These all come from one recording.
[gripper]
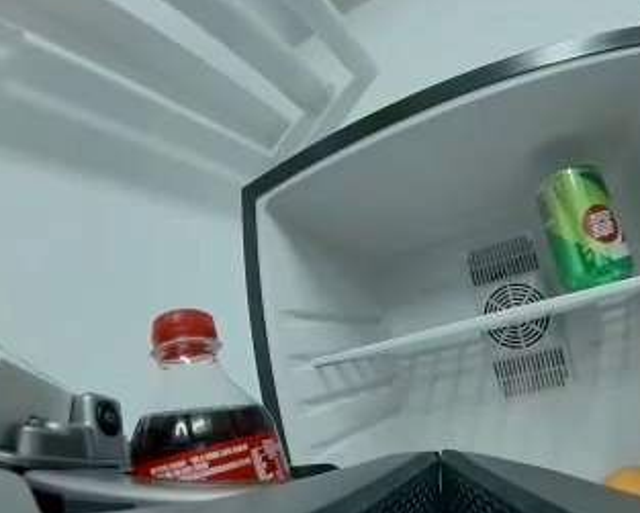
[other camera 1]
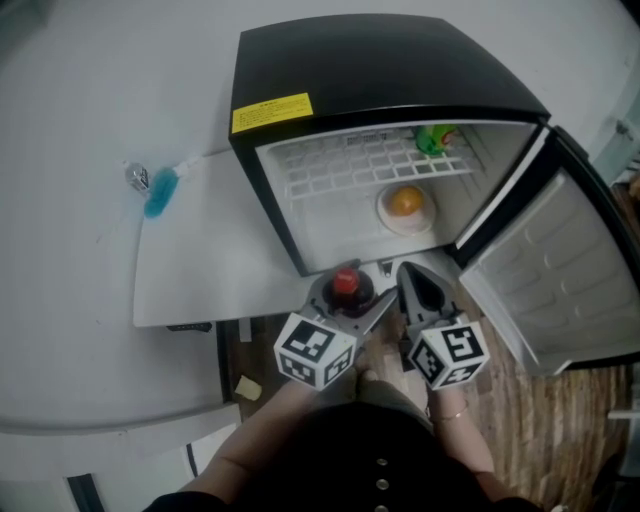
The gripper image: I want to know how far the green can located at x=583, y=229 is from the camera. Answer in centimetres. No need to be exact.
18 cm
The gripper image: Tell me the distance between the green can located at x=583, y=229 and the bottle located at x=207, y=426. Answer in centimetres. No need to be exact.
27 cm
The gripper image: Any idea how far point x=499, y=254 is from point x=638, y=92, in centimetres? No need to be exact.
24 cm
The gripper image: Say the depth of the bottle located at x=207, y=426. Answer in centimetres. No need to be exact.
10 cm
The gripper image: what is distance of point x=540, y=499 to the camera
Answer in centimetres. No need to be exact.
5 cm
